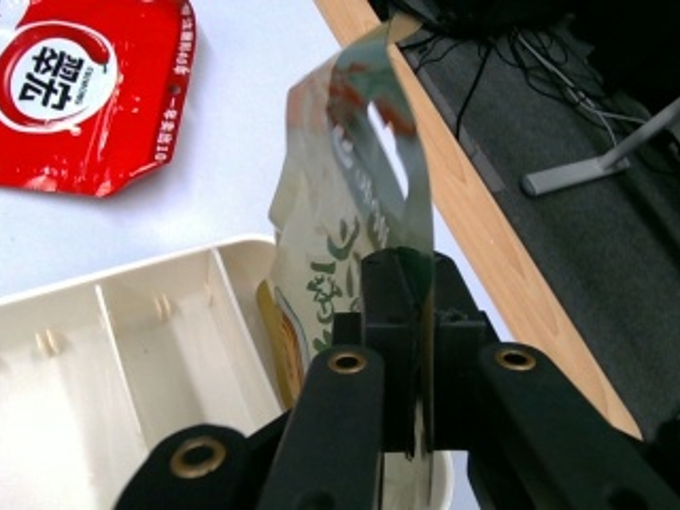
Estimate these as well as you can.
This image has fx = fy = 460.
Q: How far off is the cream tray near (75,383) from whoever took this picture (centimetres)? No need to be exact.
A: 22 centimetres
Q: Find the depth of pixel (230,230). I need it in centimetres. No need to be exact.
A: 28 centimetres
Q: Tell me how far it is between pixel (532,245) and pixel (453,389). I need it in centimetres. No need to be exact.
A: 132 centimetres
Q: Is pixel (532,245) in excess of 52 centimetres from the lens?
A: yes
